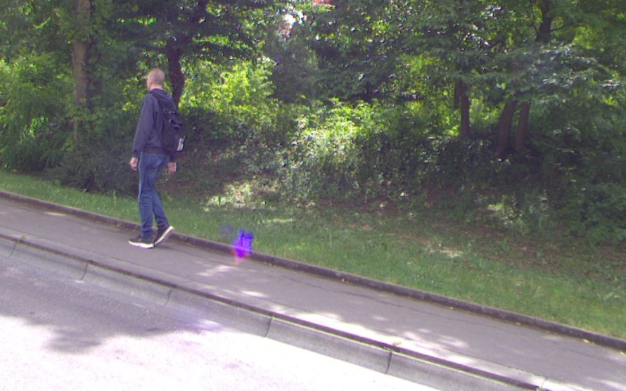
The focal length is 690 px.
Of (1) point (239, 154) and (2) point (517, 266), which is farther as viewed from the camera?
(1) point (239, 154)

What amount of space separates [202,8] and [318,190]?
5999 mm

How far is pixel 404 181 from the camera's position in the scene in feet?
44.8

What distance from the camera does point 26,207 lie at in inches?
362

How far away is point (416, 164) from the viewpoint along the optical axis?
13877 mm

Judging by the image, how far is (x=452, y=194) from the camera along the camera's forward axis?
517 inches

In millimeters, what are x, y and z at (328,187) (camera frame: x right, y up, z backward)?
(271, 167, -13595)

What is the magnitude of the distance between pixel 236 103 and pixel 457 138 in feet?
26.7

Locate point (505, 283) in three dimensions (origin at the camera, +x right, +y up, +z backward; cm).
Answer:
(219, -96, -834)

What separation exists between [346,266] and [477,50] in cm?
505

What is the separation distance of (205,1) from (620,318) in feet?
33.9

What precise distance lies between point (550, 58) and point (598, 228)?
2.81 meters

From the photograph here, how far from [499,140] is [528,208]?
2277 millimetres

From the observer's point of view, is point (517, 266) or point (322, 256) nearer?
point (322, 256)

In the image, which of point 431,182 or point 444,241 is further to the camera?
point 431,182

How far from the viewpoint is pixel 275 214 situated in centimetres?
1239

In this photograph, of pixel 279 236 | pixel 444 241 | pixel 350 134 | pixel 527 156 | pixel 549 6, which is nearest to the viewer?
pixel 279 236

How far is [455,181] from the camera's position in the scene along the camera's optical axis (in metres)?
13.4

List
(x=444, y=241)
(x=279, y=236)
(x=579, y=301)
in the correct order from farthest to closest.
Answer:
(x=444, y=241), (x=279, y=236), (x=579, y=301)

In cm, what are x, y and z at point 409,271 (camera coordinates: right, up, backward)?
(109, -82, -821)

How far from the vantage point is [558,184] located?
13123 mm

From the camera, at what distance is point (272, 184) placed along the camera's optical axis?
14.0m

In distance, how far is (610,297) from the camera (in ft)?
27.4
